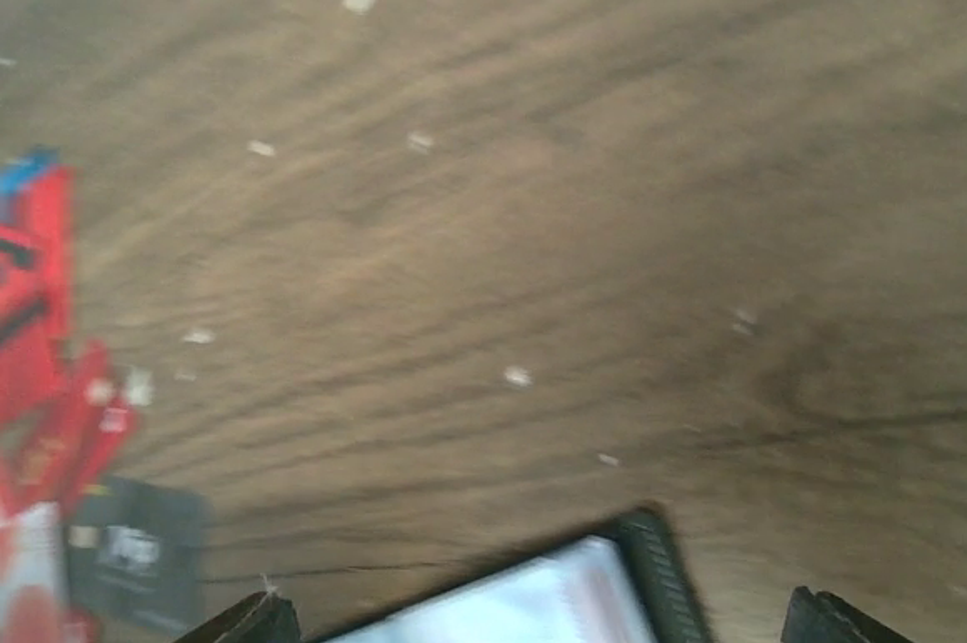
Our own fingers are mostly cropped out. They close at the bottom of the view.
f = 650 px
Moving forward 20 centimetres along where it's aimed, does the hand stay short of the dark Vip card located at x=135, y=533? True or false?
false
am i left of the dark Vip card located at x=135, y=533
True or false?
false
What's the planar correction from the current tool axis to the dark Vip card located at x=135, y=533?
left by 15.9 centimetres, then down by 8.4 centimetres
